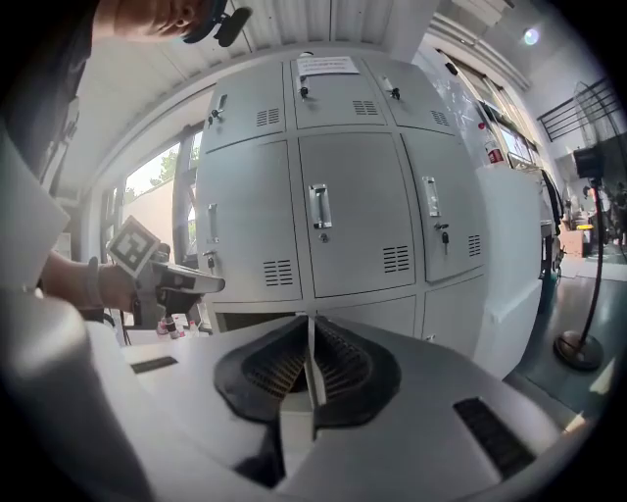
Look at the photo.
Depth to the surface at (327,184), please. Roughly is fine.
Maybe 0.34m.

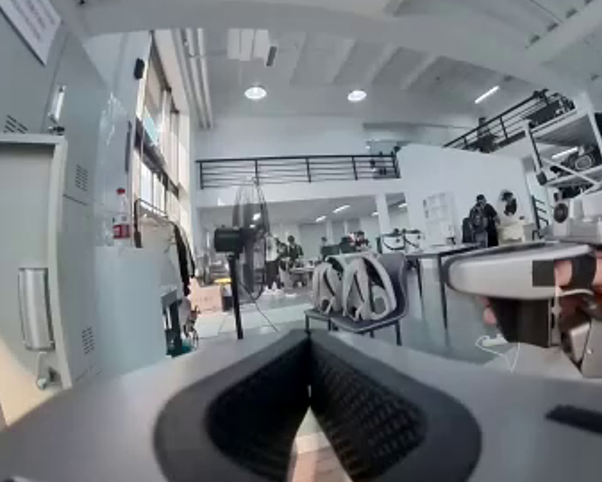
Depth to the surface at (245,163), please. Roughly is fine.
Maybe 5.14m.

